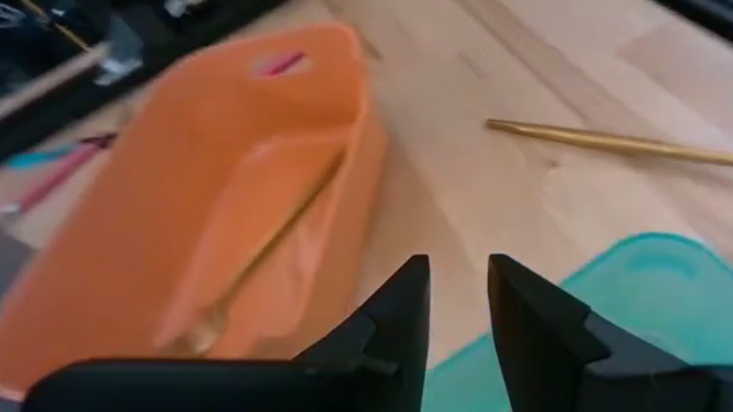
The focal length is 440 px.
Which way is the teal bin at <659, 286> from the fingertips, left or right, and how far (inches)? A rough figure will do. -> For the teal bin at <659, 286>: 4 inches to the right.
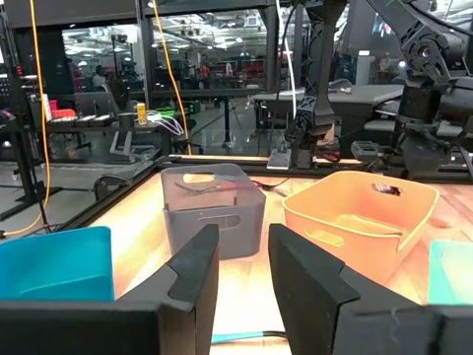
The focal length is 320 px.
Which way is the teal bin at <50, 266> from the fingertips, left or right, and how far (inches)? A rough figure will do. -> For the teal bin at <50, 266>: 8 inches to the left.
